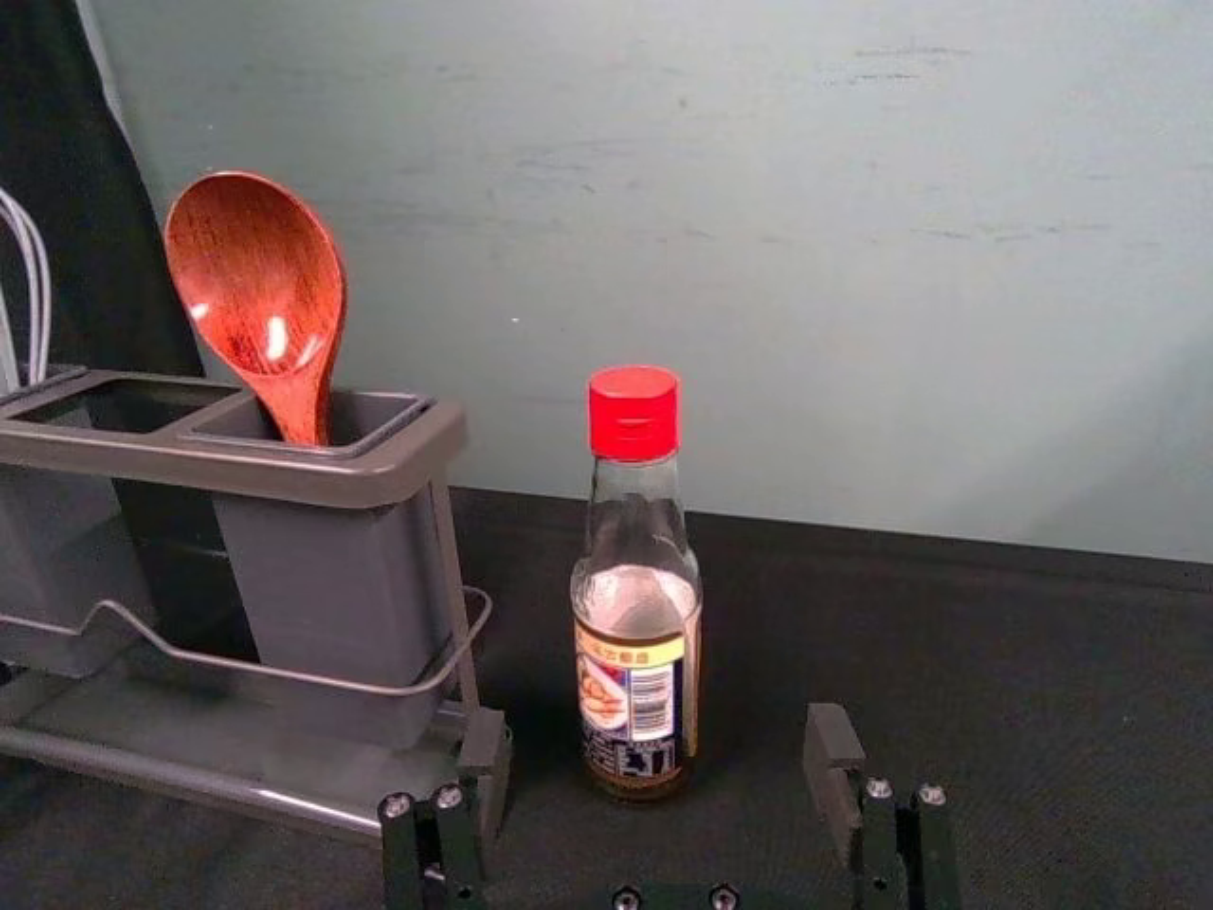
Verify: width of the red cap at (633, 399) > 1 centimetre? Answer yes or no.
Yes.
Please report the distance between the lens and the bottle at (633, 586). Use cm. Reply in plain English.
The bottle at (633, 586) lies at roughly 25.3 centimetres from the camera.
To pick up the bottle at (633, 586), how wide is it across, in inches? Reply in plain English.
The physical width of the bottle at (633, 586) comes out to 1.7 inches.
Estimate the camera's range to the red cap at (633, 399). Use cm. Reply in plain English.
Relative to the camera, the red cap at (633, 399) sits at a depth of 24.1 centimetres.
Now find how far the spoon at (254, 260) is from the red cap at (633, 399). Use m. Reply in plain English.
The estimated distance from the spoon at (254, 260) to the red cap at (633, 399) is 0.141 metres.
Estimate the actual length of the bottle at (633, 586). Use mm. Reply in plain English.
The true length of the bottle at (633, 586), not its pixel size, is 164 millimetres.
